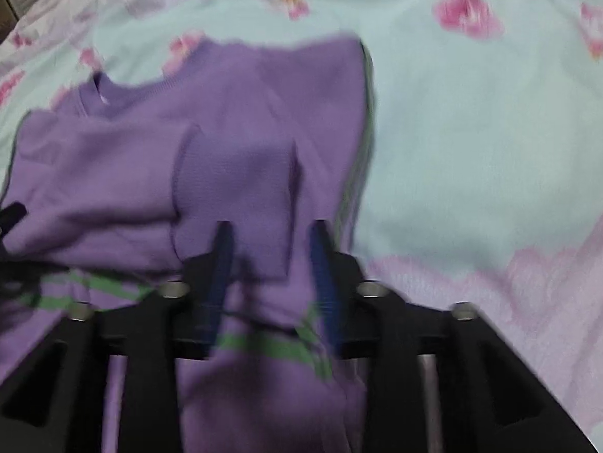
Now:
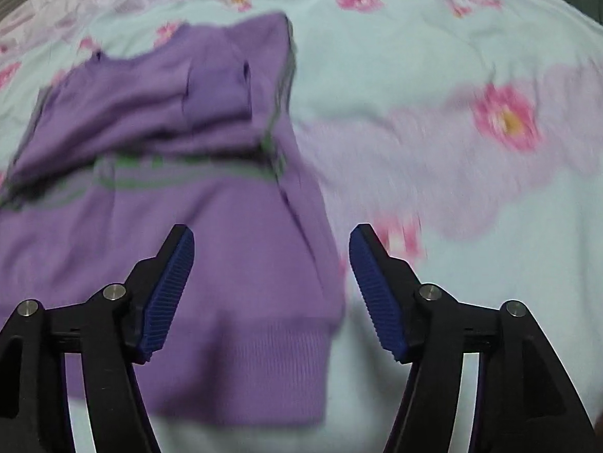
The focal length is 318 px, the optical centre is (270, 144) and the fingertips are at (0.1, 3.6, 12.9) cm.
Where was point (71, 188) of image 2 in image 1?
[47, 294]
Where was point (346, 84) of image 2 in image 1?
[453, 188]
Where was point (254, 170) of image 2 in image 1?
[287, 349]
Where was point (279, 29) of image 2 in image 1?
[351, 71]
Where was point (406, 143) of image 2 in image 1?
[521, 314]
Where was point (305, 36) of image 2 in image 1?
[389, 75]
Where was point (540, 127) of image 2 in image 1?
out of view
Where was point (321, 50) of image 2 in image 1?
[415, 107]
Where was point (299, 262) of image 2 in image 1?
out of view
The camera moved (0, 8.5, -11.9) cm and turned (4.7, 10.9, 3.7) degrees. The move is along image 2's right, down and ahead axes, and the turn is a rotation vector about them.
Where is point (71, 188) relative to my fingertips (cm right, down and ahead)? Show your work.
In image 1: (47, 294)
Lens distortion: too large to triangulate
Estimated depth: about 24.5 cm
Right of the camera: about -17.9 cm
Down from the camera: about 4.0 cm
Offset = (right, down, depth) - fingertips = (-17.9, 4.0, 24.5) - (0.1, 3.6, 12.9) = (-18.0, 0.4, 11.6) cm
Between the fingers? no
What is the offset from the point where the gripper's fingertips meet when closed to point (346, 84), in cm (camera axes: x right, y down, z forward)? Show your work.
In image 1: (453, 188)
Lens distortion: significant, but it mostly cancels in the depth
With the camera's turn undone = (453, 188) rotated by (-4.7, -10.9, -3.7) degrees = (384, 201)
Disparity in y = 201 - 84 = 117 px
Pixels from centre = 201 - 144 = 57 px
Depth = (focal length * move down - pixels from centre * move ahead) / disparity = (318 * 8.5 - 57 * (-11.9)) / 117 = (2703 - (-678.3)) / 117 = 3381.3 / 117 = 28.9 cm
Right of the camera: about 7.2 cm
Down from the camera: about -5.6 cm
Offset = (right, down, depth) - fingertips = (7.2, -5.6, 28.9) - (0.1, 3.6, 12.9) = (7.1, -9.2, 16.0) cm
Between the fingers? no
